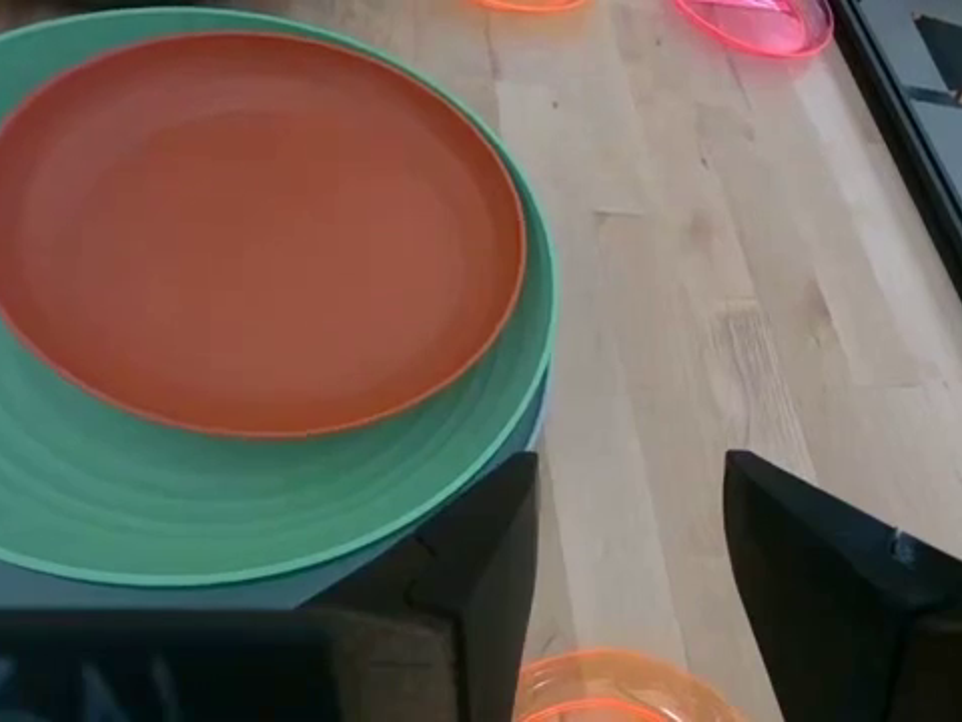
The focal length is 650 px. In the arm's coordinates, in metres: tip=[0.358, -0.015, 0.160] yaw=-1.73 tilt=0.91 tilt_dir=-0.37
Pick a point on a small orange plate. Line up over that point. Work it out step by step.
Small orange plate: at (594, 690)
Where the gripper would land: (479, 622)
Gap right in the picture ~ 0.046 m
Gap up in the picture ~ -0.023 m
Picture right, in the arm's axes = (cos(yaw), sin(yaw)) = (cos(-1.73), sin(-1.73)) = (-0.159, -0.987)
Picture up, in the arm's axes = (-sin(yaw), cos(yaw)) = (0.987, -0.159)
Move = gap right * picture right + gap up * picture up = 0.046 * (-0.159, -0.987) + (-0.023) * (0.987, -0.159) = (-0.030, -0.042) m
Goal = tip + move = (0.358, -0.015) + (-0.030, -0.042) = (0.328, -0.057) m
Length of the move = sqrt((-0.030)**2 + (-0.042)**2) = 0.052 m
Already lined up (within 0.02 m)? 0.052 >= 0.02, so no
